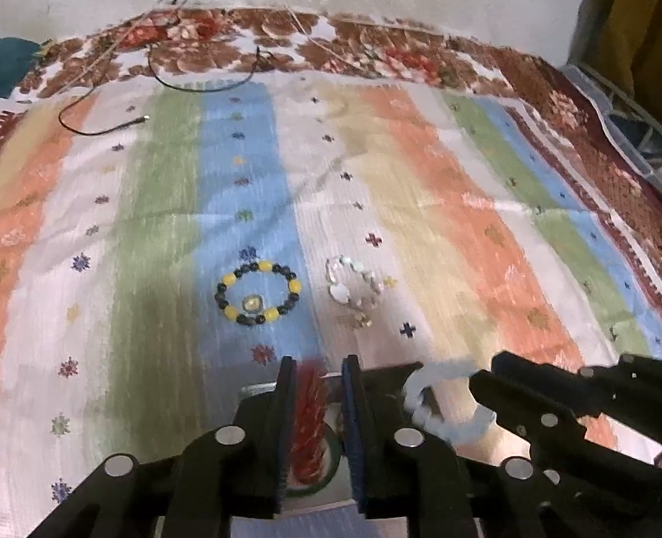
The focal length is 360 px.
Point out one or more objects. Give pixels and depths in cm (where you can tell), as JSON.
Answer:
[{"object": "black-yellow bracelet", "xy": [258, 294]}, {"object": "striped bedspread", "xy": [460, 222], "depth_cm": 46.5}, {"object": "white bracelet", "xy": [353, 288]}]

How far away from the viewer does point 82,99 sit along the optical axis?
1.718ft

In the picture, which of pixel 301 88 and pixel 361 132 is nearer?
pixel 361 132

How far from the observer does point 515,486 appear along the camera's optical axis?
0.060 metres

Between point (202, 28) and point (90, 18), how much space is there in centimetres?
33.1

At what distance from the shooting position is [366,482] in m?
0.068

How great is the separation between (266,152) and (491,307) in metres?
0.360

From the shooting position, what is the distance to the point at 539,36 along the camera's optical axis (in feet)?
3.002

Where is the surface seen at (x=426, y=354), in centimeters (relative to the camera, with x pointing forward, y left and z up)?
(33.4, -9.3, -8.1)

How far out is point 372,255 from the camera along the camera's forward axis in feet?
1.308

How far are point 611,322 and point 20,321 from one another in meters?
0.737

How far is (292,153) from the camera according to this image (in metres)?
0.500

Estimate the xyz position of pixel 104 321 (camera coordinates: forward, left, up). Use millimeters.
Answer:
(289, 211, -48)

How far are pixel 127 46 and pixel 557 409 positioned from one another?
0.974m

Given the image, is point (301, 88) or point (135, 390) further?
point (301, 88)

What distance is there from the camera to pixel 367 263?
390 millimetres

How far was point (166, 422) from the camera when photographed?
0.248 meters

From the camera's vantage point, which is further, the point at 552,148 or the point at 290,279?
the point at 552,148
